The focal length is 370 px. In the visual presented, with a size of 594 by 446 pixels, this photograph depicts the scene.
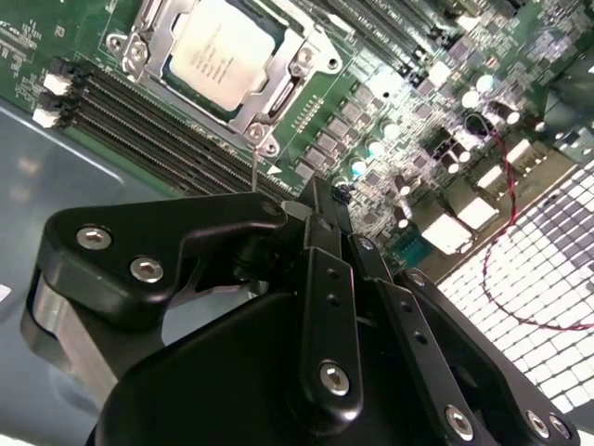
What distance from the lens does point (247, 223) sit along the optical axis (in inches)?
3.93

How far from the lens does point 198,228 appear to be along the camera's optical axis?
8.8 centimetres

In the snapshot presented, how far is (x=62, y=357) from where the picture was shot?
0.077m

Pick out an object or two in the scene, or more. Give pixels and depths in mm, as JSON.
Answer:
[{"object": "thin silver rod", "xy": [254, 167], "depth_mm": 215}, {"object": "cpu cover", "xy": [283, 79], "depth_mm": 184}, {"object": "green motherboard", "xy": [391, 103], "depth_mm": 194}]

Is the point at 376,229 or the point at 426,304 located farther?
the point at 376,229

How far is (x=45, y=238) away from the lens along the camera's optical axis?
2.63 inches

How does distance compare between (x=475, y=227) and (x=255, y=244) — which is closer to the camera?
(x=255, y=244)

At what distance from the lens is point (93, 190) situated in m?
0.210

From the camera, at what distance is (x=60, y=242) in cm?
6.6

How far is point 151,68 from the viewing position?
0.183 m

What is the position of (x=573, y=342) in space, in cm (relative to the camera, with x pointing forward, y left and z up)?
(13.5, -10.3, -4.5)

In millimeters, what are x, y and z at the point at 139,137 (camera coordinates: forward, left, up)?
(206, 88, 47)

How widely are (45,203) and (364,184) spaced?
19.1 centimetres

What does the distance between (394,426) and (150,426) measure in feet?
0.141

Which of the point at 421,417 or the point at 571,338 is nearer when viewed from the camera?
the point at 421,417

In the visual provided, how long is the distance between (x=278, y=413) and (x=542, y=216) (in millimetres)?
168

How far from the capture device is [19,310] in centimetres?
28.1

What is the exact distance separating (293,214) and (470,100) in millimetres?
120
